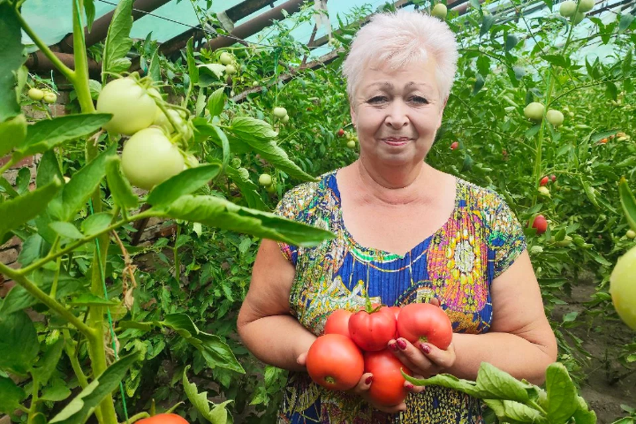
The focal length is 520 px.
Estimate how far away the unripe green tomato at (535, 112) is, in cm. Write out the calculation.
Opposite edges: (523, 111), (545, 111)
Physical size ~ 6.6 cm
Size in the image = 545 - 523 = 22 px
Depth = focal length * physical size / size in the image = 520 * 6.6 / 22 = 156.0 cm
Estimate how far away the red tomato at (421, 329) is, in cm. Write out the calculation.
Opposite edges: (396, 325), (451, 325)
Physical size ~ 9.6 cm
Size in the image = 451 - 396 = 55 px
Depth = focal length * physical size / size in the image = 520 * 9.6 / 55 = 90.8 cm
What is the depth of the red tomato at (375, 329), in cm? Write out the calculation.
Opposite edges: (348, 329), (396, 329)
Physical size ~ 8.3 cm
Size in the image = 396 - 348 = 48 px
Depth = focal length * physical size / size in the image = 520 * 8.3 / 48 = 89.9 cm
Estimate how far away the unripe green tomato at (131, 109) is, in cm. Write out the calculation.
Opposite edges: (96, 106), (158, 106)
Physical size ~ 4.8 cm
Size in the image = 158 - 96 = 62 px
Depth = focal length * physical size / size in the image = 520 * 4.8 / 62 = 40.3 cm
